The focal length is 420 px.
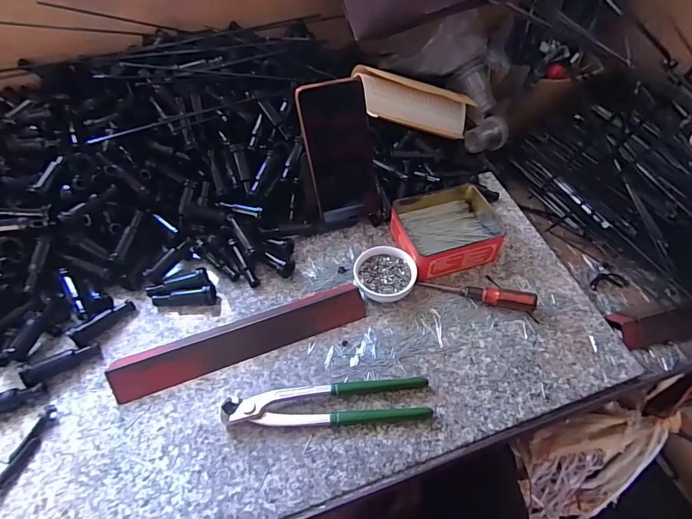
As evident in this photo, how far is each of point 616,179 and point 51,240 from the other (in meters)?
0.719

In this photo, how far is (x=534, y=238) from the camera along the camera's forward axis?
21.72 inches

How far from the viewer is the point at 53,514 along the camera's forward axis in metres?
0.371

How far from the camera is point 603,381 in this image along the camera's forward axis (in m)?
0.419

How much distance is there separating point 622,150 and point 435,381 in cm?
43.0

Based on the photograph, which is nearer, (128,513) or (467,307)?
(128,513)

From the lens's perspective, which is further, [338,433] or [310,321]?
[310,321]

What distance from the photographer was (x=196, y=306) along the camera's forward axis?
1.631ft

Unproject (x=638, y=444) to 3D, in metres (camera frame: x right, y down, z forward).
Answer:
(0.560, 0.354, 0.731)

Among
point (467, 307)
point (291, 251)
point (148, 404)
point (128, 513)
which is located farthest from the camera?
point (291, 251)

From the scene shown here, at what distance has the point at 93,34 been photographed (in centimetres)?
56.8

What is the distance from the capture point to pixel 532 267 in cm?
52.0

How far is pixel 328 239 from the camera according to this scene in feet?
1.826

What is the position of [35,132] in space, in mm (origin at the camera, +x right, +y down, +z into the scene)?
(-365, -149, 539)

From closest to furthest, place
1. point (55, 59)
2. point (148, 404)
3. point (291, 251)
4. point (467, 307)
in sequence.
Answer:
point (148, 404) → point (467, 307) → point (291, 251) → point (55, 59)

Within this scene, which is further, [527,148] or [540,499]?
[540,499]

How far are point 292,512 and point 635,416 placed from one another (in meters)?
0.706

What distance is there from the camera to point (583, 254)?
1.857 feet

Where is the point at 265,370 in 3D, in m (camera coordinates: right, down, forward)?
(-0.083, 0.118, 0.444)

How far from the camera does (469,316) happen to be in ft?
1.563

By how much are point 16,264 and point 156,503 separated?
29.9 centimetres

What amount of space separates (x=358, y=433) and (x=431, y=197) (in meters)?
0.309

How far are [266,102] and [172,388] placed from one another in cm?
36.1
